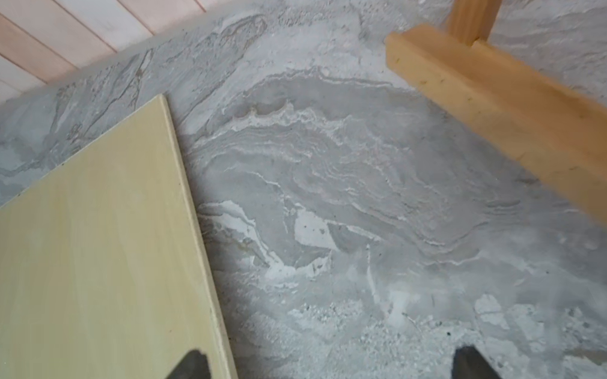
Input: Report the depth difference of the point at (100, 192) with respect to the point at (579, 14). Round it. Write numbers in words.
Output: Fourteen centimetres.
Input: Depth to the point at (457, 93), please. Round it. Write numbers in words.
Output: Eighteen centimetres.
Input: Depth-wise, which is further back, the point at (574, 97) or the point at (377, 0)?
Output: The point at (377, 0).
Input: Is the point at (520, 255) less than 8 centimetres away from where the picture was taken? (yes/no)
Output: No.
Input: depth of the point at (167, 91)
Round it. Write numbers in words.
Output: Forty centimetres.
